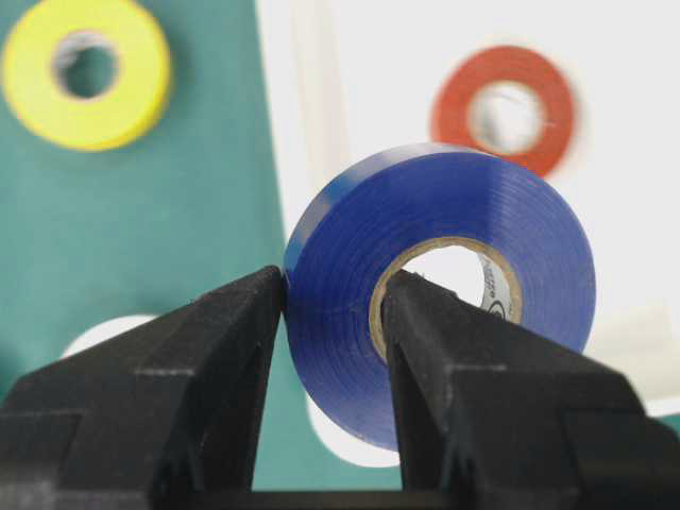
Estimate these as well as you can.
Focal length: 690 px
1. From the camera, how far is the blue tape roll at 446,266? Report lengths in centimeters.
It's roughly 16.3 cm from the lens.
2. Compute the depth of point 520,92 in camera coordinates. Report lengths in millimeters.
It's roughly 343 mm from the lens.
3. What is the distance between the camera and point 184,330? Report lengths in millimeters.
I'd estimate 109 mm.
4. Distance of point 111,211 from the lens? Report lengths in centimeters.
Estimated at 34.4 cm.
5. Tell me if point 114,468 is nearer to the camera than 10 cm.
yes
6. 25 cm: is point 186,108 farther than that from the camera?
yes
